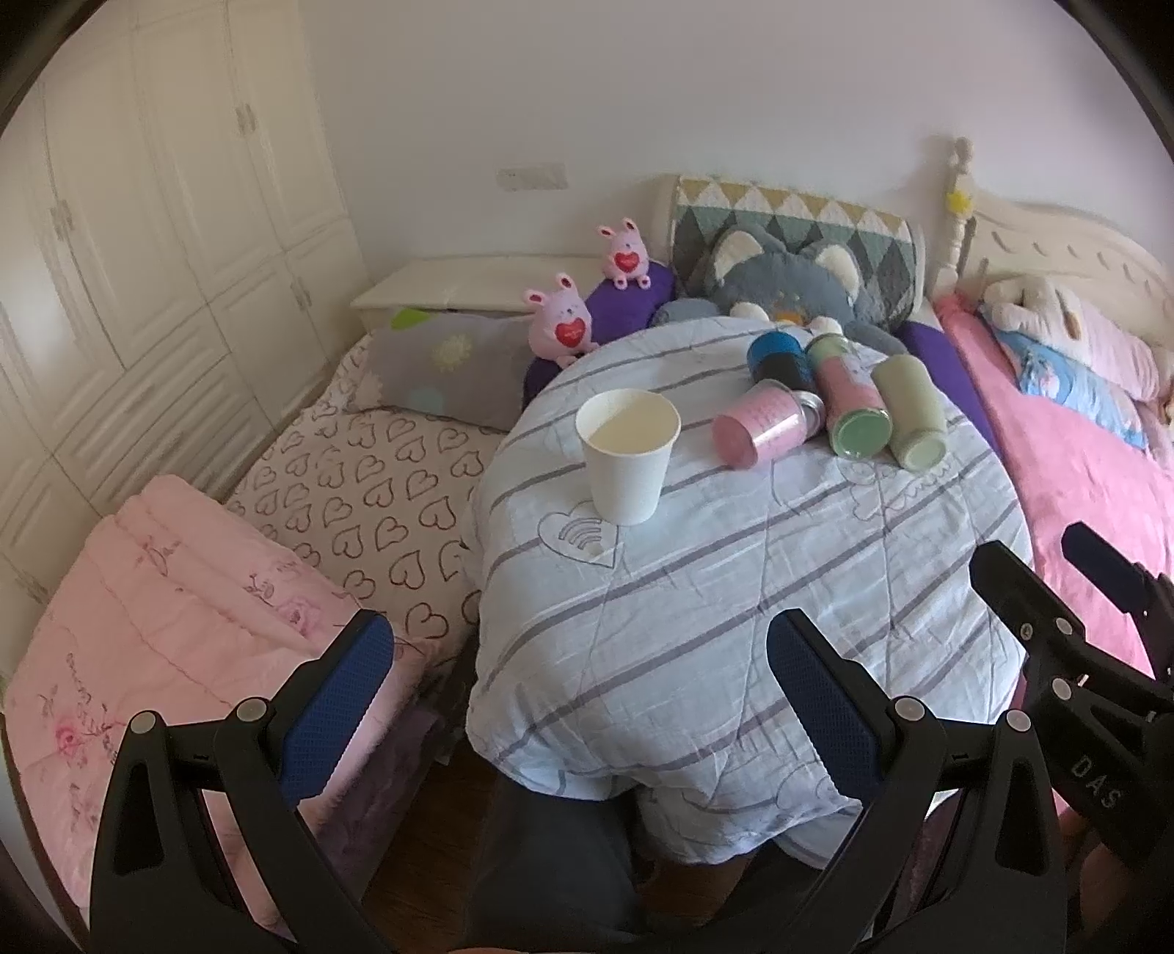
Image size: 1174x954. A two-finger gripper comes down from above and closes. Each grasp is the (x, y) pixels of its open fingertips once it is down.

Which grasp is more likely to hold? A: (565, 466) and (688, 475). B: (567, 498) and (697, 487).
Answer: A

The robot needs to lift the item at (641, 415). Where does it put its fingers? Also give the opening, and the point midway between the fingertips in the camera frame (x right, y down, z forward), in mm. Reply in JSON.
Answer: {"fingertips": [[569, 458], [688, 456]], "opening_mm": 90, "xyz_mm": [38, -19, 338]}

